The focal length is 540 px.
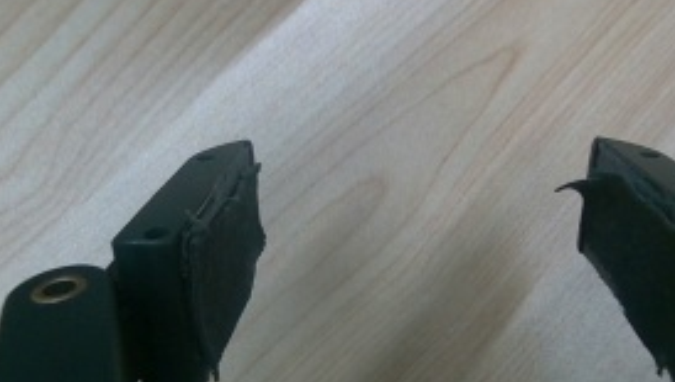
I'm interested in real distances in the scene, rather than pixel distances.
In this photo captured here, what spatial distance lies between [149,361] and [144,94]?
80mm

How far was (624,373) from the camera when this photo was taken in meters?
0.113

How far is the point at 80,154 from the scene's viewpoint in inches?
5.30

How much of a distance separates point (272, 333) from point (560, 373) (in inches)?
2.53

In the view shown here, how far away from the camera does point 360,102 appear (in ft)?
0.434

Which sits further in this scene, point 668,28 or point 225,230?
point 668,28

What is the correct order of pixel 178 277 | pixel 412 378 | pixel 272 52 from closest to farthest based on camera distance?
pixel 178 277 → pixel 412 378 → pixel 272 52

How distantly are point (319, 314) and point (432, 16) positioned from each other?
0.262 ft

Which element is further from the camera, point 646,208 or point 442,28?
point 442,28

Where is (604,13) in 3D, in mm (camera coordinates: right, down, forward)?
(70, -46, 133)

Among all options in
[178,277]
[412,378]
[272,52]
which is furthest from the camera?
[272,52]

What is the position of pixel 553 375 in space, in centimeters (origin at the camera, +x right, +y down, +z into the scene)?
(4.7, 4.1, 11.4)

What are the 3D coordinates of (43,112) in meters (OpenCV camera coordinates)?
(-0.072, -0.020, 0.138)

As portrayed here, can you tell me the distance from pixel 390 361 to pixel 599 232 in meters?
0.053

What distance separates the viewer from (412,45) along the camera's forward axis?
0.442ft

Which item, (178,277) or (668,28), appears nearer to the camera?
(178,277)

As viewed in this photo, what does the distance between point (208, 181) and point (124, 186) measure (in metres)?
0.053

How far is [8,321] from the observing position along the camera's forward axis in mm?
65

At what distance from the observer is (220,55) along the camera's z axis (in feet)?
0.453

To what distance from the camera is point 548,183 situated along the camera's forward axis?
124 mm

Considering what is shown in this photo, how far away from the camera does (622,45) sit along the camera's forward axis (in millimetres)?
131

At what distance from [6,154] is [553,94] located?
0.442 ft

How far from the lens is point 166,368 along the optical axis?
2.98 inches
